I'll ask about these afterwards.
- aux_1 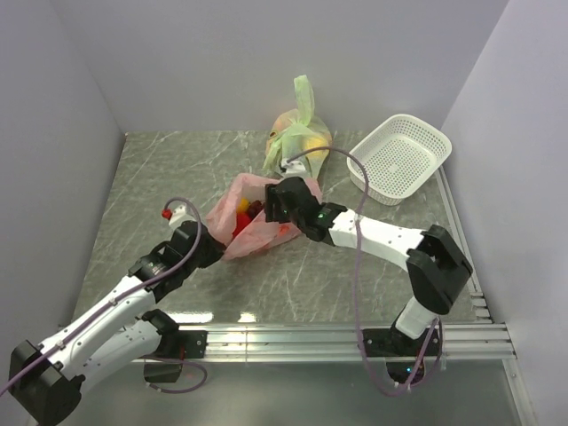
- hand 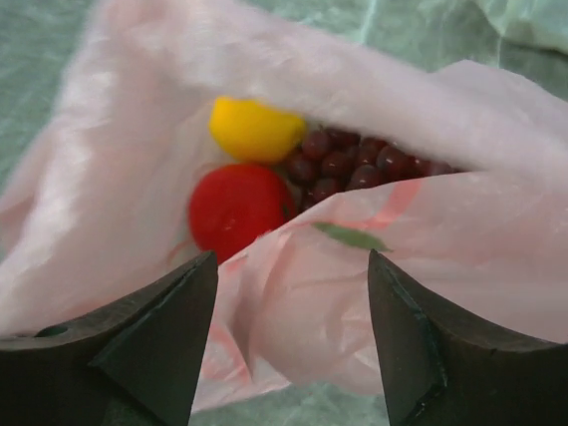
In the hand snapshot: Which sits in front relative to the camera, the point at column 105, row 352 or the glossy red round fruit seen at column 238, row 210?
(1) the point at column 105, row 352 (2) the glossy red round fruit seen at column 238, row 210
(1)
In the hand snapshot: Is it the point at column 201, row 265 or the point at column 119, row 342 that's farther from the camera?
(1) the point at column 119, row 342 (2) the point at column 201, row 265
(2)
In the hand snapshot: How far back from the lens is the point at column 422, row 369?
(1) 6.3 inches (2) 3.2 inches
(2)
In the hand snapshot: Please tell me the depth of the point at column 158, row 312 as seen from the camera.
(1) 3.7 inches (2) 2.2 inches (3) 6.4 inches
(1)
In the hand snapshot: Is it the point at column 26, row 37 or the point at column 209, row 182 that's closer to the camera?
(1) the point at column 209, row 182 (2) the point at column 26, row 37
(1)
